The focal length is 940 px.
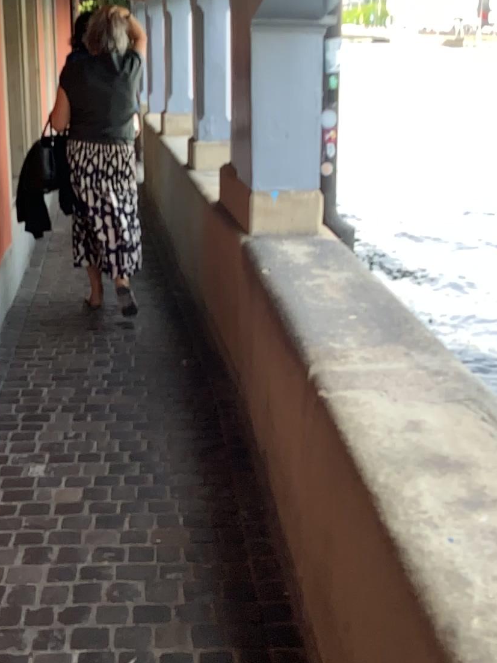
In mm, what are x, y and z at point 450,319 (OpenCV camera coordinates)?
(585, -36, 2785)

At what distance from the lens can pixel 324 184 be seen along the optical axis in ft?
13.4

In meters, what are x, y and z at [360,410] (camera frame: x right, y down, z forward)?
(0.25, 0.17, 2.15)

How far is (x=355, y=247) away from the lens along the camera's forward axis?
11.9ft

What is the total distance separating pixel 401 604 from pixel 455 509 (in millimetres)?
230

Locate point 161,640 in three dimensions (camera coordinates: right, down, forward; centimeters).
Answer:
(-22, 77, 240)

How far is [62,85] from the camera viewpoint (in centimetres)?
475

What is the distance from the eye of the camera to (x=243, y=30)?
141 inches

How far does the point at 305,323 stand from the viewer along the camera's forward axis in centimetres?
273

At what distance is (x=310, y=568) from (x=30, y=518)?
42.5 inches

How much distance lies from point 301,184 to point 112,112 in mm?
1455

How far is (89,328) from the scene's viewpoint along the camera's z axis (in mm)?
4803

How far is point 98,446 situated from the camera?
11.4ft

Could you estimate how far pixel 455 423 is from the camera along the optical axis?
2070 mm

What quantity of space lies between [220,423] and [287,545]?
1.24m

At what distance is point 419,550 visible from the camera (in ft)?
5.21
